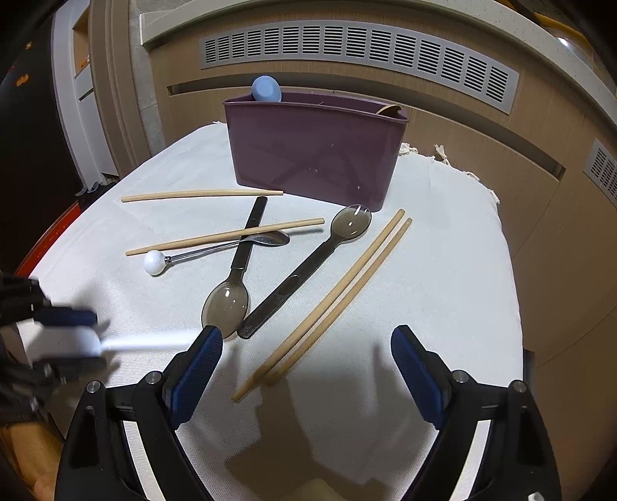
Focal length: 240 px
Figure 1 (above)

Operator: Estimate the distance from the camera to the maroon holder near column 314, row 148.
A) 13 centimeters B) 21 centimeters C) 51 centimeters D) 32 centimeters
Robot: B
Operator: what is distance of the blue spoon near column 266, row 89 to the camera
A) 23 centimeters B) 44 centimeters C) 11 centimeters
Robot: A
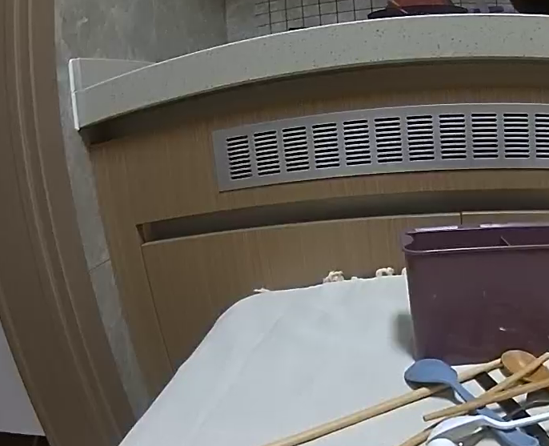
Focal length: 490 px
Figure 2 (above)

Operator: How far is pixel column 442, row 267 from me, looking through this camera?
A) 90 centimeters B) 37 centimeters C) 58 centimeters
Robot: B
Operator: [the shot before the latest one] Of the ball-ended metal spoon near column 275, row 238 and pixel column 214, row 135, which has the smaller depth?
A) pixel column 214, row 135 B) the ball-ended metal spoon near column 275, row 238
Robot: B
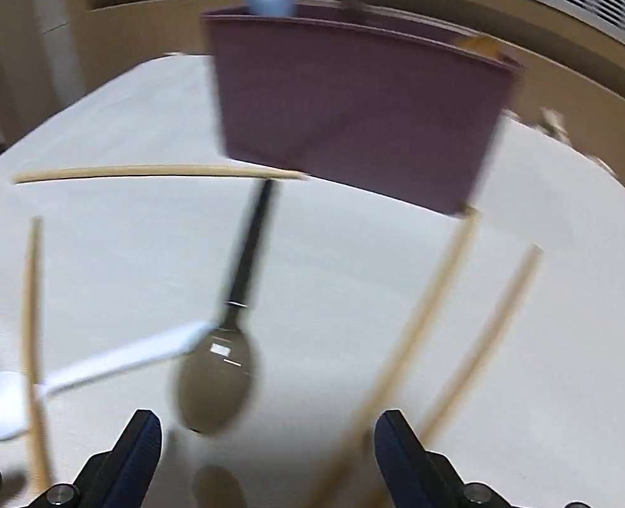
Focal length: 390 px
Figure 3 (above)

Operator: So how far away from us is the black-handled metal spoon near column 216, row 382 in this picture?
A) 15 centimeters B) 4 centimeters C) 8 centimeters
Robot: A
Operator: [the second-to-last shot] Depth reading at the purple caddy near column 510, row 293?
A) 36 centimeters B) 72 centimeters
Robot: A
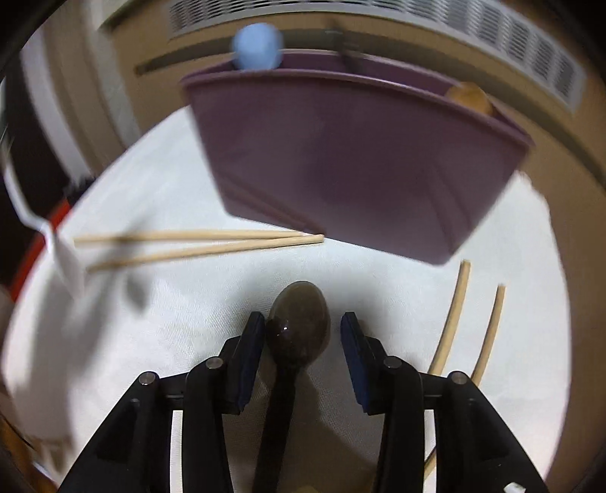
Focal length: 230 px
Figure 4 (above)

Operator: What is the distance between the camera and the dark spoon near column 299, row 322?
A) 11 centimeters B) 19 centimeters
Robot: A
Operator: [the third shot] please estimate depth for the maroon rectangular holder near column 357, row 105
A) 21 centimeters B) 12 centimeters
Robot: A
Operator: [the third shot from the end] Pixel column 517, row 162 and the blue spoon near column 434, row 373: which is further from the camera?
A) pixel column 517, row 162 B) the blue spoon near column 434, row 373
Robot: A
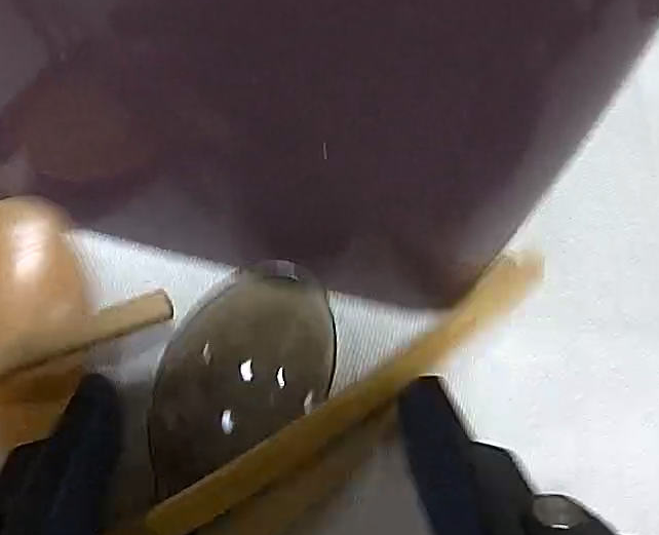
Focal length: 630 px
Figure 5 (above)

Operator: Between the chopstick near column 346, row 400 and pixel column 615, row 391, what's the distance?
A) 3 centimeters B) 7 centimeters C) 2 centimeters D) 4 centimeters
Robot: B
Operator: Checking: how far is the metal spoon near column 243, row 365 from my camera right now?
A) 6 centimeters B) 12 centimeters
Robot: B
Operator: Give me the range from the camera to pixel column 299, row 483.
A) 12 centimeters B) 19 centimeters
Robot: A
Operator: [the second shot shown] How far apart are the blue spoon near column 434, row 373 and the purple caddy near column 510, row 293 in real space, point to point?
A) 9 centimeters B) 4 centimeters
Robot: A
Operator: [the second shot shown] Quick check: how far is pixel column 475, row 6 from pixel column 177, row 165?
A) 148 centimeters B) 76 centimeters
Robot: B
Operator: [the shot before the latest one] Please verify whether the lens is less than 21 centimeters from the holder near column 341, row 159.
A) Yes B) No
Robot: A
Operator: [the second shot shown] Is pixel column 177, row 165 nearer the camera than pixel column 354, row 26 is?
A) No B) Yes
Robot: A
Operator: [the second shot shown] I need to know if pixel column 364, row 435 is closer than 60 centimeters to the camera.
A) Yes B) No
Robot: A
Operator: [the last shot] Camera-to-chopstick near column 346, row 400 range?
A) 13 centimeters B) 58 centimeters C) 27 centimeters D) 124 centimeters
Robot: A
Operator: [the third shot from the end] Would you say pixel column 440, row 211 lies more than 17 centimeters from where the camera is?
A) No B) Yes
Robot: B
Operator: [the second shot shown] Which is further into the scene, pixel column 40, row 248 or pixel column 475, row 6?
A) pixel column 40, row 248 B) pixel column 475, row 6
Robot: B
